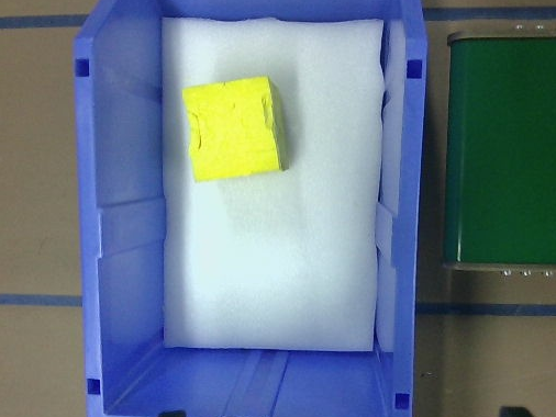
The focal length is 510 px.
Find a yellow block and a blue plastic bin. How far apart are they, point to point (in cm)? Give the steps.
Yellow block: at (236, 139), depth ≈ 34.2 cm
Blue plastic bin: at (260, 395), depth ≈ 34.3 cm
Difference across the image ≈ 17.4 cm
Depth difference = 34.3 - 34.2 = 0.1 cm
Distance = √(difference across the image² + depth difference²) = √(17.4² + 0.1²) = 17.4 cm
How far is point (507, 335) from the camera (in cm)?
43.0
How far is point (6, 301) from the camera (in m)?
0.463
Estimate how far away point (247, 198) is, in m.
0.401
